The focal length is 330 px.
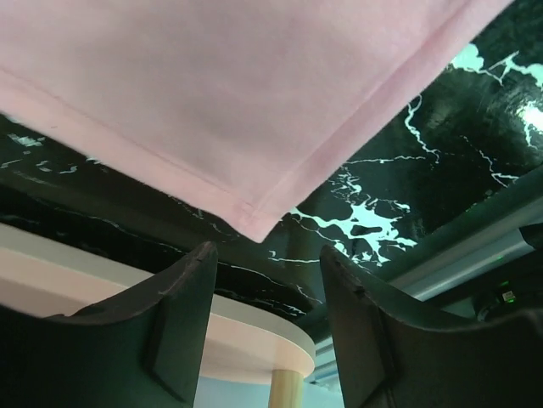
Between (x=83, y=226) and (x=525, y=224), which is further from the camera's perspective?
(x=83, y=226)

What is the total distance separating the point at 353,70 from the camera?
0.395 feet

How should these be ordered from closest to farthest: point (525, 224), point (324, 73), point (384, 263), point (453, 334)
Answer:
point (453, 334), point (324, 73), point (525, 224), point (384, 263)

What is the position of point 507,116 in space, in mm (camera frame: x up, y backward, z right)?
(35, -126, 91)

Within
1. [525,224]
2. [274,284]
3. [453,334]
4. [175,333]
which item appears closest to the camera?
[453,334]

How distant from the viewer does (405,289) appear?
0.777 feet

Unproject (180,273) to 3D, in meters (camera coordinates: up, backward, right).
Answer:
(-0.020, -0.101, -0.028)

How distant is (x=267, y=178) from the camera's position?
0.552 feet

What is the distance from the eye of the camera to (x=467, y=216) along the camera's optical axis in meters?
0.181

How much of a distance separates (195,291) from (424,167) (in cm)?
11.3

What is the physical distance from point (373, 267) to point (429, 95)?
0.403 feet

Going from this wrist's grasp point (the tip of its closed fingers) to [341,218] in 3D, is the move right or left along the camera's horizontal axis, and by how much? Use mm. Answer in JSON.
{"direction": "right", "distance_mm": 40}

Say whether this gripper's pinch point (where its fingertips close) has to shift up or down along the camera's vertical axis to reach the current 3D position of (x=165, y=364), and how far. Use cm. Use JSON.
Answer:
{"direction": "down", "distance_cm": 1.7}

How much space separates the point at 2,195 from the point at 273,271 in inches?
7.33

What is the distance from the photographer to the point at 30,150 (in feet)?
0.582

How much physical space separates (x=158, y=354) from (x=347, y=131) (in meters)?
0.109

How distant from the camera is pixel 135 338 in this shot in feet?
0.197

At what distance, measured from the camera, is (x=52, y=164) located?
184 mm

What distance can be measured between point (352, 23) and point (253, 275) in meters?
0.181

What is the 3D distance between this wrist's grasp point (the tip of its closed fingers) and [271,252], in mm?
70

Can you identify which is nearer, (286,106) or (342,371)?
(342,371)

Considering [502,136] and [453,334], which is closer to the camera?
[453,334]

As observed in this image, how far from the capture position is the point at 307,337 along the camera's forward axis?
27.6 centimetres

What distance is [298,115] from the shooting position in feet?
0.452

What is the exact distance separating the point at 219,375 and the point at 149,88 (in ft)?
1.045

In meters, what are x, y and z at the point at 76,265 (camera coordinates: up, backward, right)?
(-0.038, -0.216, -0.129)

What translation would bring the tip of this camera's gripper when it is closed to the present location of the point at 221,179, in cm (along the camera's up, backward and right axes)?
(3.4, -2.4, -2.5)
